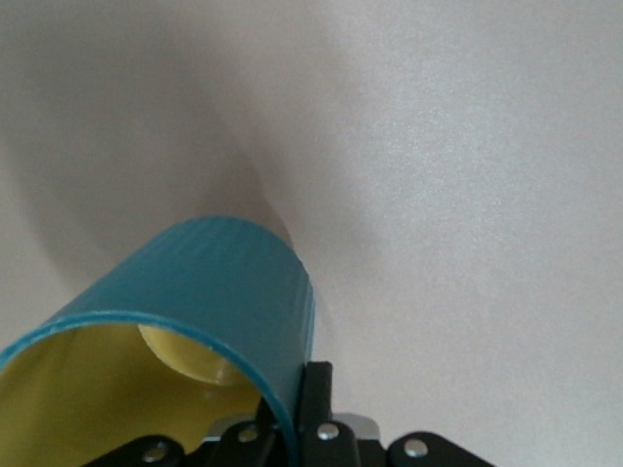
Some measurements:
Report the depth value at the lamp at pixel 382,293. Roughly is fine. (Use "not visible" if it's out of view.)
not visible
Locate the cup with one point. (Use "not visible" if it's out of view.)
212,283
